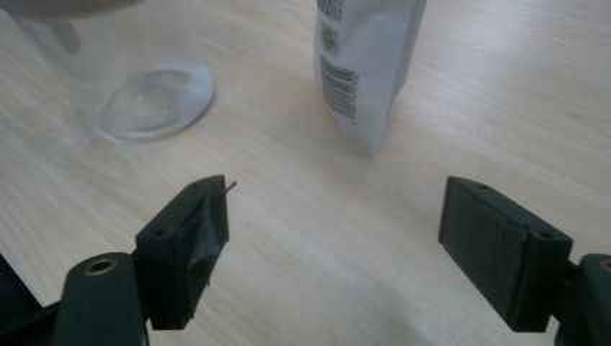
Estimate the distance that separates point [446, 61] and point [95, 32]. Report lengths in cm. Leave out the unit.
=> 22
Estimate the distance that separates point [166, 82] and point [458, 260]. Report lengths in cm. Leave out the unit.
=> 16
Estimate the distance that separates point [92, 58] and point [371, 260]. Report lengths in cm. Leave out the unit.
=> 16
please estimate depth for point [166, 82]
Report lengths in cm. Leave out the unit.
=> 17
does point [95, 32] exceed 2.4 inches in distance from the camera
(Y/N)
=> Y
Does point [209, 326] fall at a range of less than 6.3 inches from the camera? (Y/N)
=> Y
